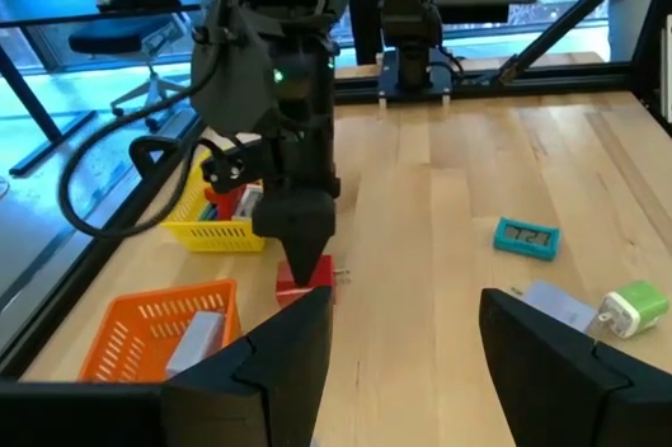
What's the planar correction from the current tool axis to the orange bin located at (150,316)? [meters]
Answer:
Move 0.210 m to the left and 0.145 m down.
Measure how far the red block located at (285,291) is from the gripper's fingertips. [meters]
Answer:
Distance is 0.312 m.
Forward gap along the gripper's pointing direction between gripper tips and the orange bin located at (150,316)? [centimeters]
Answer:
About 22.9 cm, forward only.
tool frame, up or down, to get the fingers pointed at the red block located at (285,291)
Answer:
In the gripper frame, pointing straight at the red block located at (285,291) requires the gripper to move down.
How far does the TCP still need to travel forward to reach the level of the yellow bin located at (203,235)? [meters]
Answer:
Approximately 0.322 m.
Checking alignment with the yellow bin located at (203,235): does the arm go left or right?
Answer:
For the yellow bin located at (203,235), it's left.
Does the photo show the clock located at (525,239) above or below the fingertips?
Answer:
The clock located at (525,239) appears above the fingertips in the photo.
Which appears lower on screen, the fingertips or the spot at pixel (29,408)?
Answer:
In the image, the spot at pixel (29,408) appears lower than the fingertips.
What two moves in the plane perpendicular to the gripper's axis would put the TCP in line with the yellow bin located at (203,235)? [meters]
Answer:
To line the gripper up with the yellow bin located at (203,235) in its own frame, it should move 0.189 m to the left and 0.100 m down.
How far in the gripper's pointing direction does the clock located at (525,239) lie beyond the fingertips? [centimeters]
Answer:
About 30.6 cm along the axis.
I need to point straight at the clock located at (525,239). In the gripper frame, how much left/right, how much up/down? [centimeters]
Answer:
To center the clock located at (525,239) on the tool axis, the gripper moves 15.4 cm to the right and 9.8 cm down.
